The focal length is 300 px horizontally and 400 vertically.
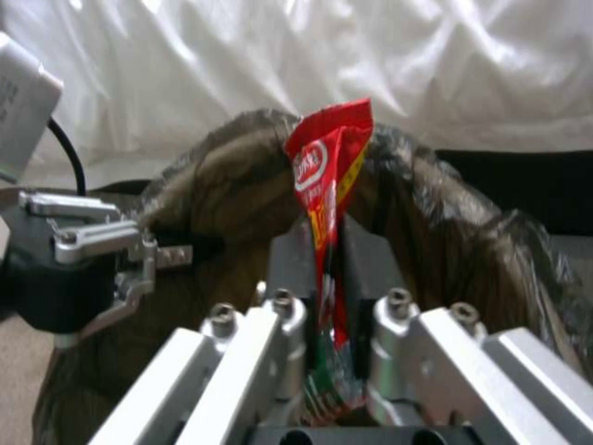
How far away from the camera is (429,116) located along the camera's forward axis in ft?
1.141

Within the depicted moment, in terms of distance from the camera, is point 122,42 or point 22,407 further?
point 22,407

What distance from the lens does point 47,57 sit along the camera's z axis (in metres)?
0.416

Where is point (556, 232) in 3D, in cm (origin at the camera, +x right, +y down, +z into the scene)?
(38.2, 1.2, 43.4)

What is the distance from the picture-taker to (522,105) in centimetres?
33.0

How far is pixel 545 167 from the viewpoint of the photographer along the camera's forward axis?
1.281ft

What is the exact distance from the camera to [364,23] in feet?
1.086

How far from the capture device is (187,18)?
1.200 feet

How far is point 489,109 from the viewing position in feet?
1.103

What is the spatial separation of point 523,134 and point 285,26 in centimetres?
29.4

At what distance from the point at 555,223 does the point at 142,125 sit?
61.0 cm

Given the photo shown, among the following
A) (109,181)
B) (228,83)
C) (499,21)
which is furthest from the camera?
(109,181)

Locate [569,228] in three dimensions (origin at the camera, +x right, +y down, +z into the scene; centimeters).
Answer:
(39.6, 0.7, 42.8)

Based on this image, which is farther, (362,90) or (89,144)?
(89,144)

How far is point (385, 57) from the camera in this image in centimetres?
33.5

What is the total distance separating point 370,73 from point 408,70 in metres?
0.041

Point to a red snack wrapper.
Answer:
[327,167]

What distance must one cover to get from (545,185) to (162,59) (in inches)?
20.87
